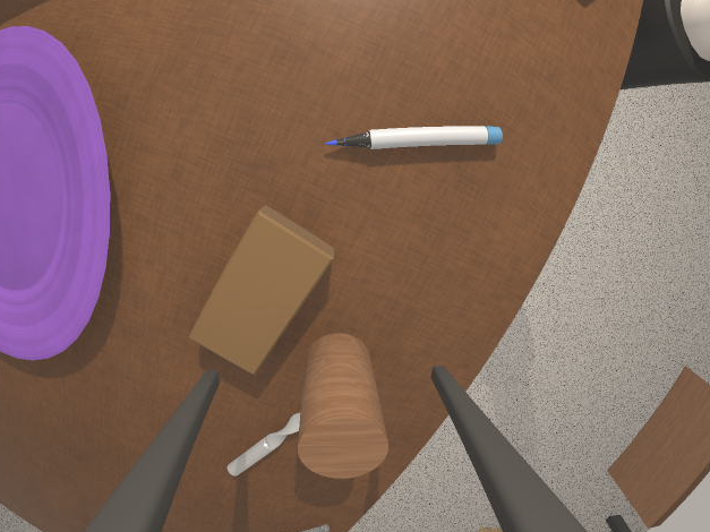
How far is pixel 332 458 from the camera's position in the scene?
0.477 ft

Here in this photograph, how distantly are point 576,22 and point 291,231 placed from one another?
22.7 cm

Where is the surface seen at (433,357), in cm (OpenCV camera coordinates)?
(5.1, 5.9, 22.2)

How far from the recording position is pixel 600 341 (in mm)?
1203

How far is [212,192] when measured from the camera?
18.1cm

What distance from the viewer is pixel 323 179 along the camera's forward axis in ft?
0.604

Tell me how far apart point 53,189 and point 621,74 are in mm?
383

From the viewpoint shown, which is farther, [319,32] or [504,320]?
[504,320]

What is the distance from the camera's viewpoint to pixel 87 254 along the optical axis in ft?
0.554

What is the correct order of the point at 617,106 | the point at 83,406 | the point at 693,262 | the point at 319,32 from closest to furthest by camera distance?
the point at 319,32
the point at 83,406
the point at 617,106
the point at 693,262

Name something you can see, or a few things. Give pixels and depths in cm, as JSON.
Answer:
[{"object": "block", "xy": [261, 290], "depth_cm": 17.4}, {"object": "cylinder", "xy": [340, 410], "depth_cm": 14.3}, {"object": "pen", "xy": [422, 137], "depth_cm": 17.2}, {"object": "plate", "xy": [19, 194], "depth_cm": 16.1}]

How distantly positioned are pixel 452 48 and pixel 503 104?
0.043 metres

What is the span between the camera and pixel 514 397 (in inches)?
48.73

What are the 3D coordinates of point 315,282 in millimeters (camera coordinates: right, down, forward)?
(-20, 8, 175)

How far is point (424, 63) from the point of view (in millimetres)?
169

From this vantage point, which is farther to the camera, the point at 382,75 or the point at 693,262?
the point at 693,262

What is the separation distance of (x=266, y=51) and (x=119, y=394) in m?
0.254

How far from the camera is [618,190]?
3.348 ft
